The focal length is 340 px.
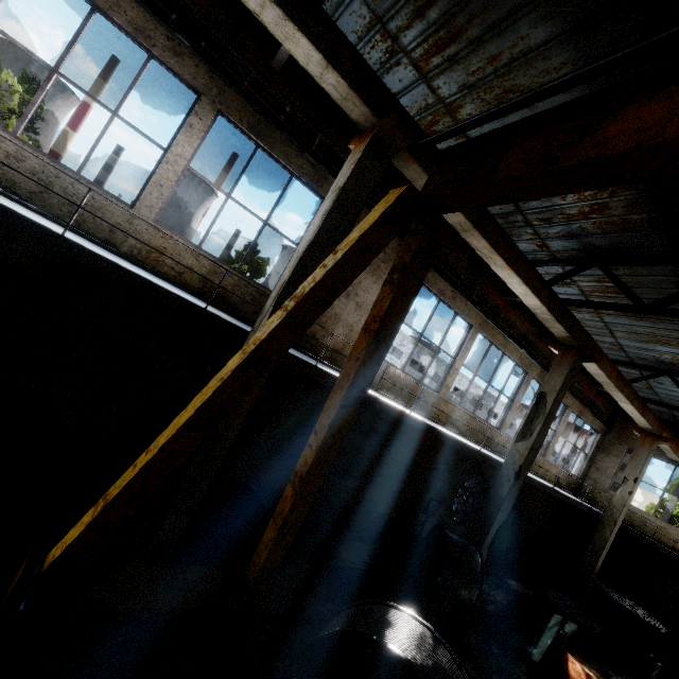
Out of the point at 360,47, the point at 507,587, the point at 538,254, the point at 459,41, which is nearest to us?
the point at 459,41

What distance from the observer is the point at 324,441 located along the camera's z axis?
4.57m

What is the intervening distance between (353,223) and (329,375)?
8.81ft

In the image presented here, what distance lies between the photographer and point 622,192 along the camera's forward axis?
249 inches

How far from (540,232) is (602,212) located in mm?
1551

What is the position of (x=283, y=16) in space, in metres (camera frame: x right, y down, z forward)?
(-0.70, -4.08, 4.29)

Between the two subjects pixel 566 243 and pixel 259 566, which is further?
pixel 566 243

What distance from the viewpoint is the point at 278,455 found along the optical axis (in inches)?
352

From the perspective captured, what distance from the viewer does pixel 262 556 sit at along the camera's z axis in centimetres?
503

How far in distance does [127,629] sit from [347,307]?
7.19 metres

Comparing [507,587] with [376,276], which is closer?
[376,276]

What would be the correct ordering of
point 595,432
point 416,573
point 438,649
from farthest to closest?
point 595,432 > point 416,573 > point 438,649

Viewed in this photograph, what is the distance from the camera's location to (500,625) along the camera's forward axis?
29.5 ft

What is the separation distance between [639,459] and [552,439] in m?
3.05

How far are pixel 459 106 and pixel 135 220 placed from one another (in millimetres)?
6478

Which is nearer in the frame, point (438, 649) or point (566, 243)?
point (438, 649)

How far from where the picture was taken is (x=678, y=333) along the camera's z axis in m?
9.59

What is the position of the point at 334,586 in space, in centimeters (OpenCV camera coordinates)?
(-10, 504, 693)

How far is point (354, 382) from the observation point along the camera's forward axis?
14.4ft

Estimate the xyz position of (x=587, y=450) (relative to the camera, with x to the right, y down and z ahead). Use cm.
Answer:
(1310, 586, 1795)

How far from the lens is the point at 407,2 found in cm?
514

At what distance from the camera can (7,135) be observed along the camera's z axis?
5.45 meters

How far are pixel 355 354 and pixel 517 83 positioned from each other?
5148 millimetres
